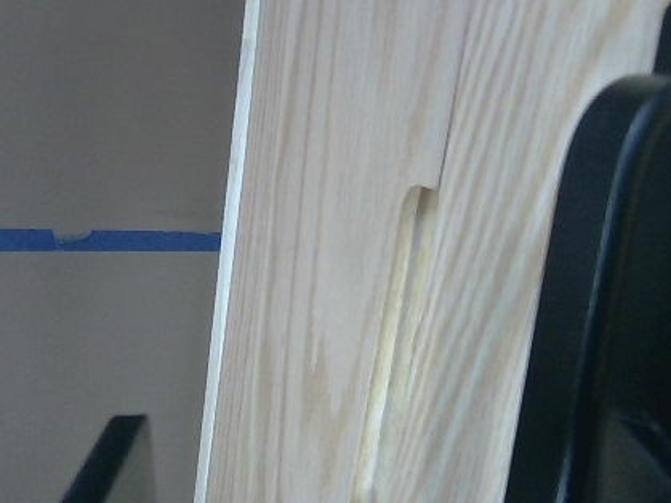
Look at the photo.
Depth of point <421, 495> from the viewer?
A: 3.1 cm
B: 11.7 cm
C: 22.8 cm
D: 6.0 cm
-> C: 22.8 cm
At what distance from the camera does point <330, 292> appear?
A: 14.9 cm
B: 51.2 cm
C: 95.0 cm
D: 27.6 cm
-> D: 27.6 cm
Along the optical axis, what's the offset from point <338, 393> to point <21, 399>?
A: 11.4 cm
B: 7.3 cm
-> B: 7.3 cm
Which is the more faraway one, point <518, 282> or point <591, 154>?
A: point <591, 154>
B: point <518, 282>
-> B: point <518, 282>
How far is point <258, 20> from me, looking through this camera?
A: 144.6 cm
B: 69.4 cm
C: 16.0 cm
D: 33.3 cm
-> D: 33.3 cm
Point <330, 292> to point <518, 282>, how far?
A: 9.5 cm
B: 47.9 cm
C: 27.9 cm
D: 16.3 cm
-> A: 9.5 cm
